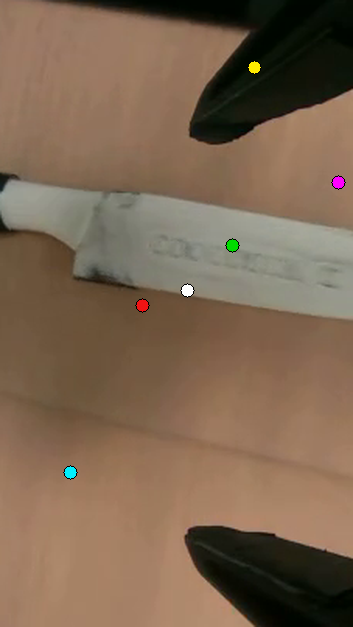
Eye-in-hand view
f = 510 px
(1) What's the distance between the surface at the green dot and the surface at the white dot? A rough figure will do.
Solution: 0.03m.
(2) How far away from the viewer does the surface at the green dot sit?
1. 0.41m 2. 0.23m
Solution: 2
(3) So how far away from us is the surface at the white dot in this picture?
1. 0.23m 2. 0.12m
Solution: 1
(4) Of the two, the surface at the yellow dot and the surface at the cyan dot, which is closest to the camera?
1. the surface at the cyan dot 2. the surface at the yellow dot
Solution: 2
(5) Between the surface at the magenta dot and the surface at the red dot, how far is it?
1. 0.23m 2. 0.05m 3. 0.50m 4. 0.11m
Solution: 4
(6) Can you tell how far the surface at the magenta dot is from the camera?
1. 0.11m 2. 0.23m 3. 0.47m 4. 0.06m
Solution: 2
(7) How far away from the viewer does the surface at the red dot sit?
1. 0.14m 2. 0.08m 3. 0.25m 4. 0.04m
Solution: 3
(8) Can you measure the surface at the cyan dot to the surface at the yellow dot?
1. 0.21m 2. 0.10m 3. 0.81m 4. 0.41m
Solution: 1
